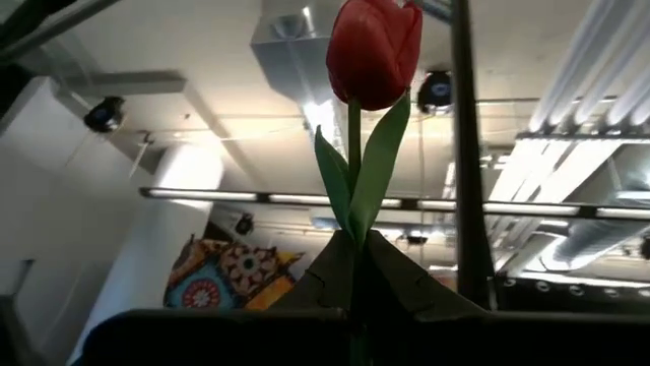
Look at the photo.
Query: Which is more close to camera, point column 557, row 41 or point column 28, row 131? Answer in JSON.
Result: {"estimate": "point column 557, row 41"}
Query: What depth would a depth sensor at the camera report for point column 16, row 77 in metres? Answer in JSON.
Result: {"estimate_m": 2.87}
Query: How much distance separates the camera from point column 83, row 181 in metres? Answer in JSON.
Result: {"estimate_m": 3.15}
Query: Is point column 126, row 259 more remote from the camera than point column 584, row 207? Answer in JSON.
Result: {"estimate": true}
